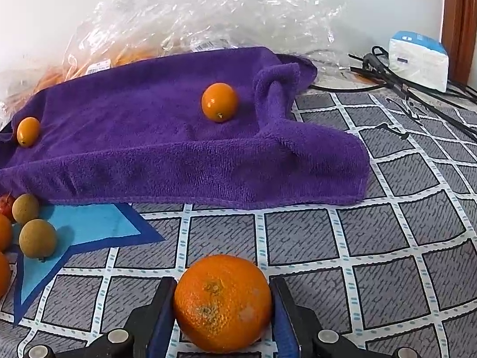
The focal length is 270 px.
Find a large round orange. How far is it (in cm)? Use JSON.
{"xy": [223, 296], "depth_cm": 9.5}
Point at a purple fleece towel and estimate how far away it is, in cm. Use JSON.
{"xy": [127, 132], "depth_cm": 23.2}
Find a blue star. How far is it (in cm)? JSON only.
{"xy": [85, 228], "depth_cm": 16.8}
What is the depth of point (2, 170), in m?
0.172
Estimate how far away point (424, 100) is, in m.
0.235
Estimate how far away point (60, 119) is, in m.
0.289
